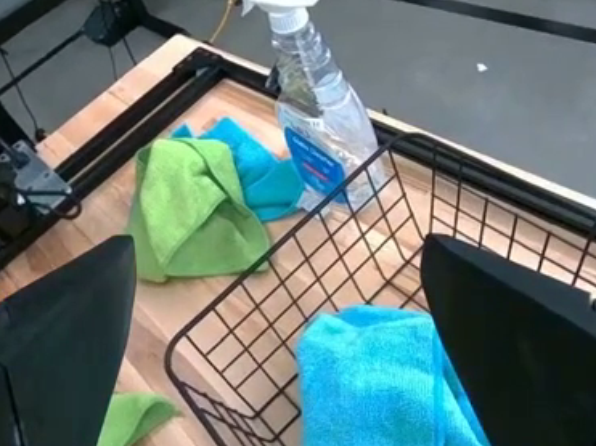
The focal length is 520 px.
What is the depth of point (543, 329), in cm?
7.1
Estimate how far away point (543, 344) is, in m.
0.071
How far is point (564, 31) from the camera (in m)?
1.900
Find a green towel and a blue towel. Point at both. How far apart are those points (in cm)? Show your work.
Green towel: pixel (200, 233), depth ≈ 57.2 cm
Blue towel: pixel (270, 182), depth ≈ 60.8 cm
Difference in the image plane ≈ 9.7 cm
Depth difference = 60.8 − 57.2 = 3.6 cm
Total distance = √(difference in the image plane² + depth difference²) = √(9.7² + 3.6²) = 10.3 cm
